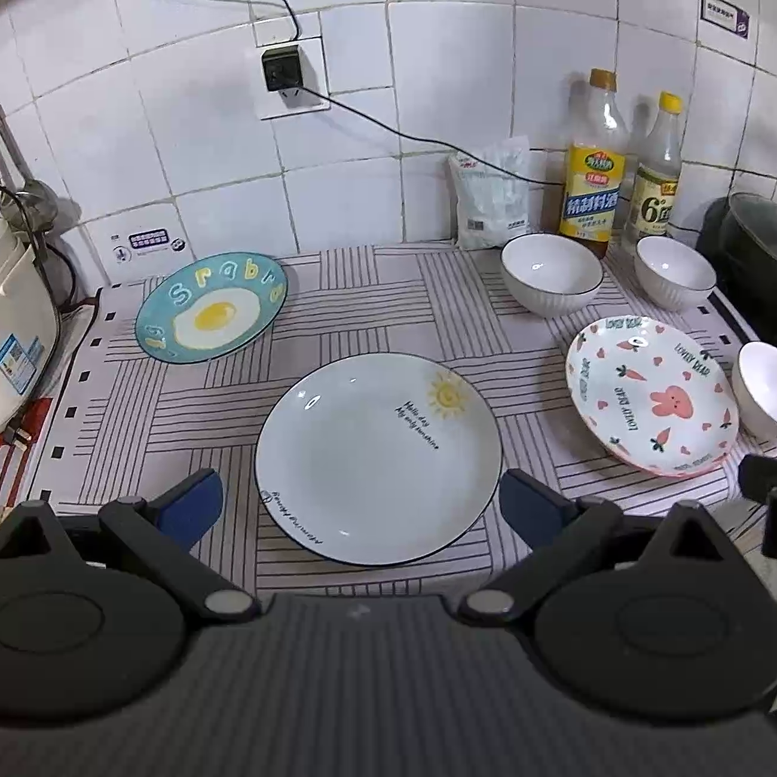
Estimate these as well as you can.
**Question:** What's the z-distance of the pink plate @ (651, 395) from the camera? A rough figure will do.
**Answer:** 39 cm.

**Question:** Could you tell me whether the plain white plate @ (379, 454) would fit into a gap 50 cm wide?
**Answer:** Yep.

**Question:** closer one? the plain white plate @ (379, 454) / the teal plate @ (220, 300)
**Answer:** The plain white plate.

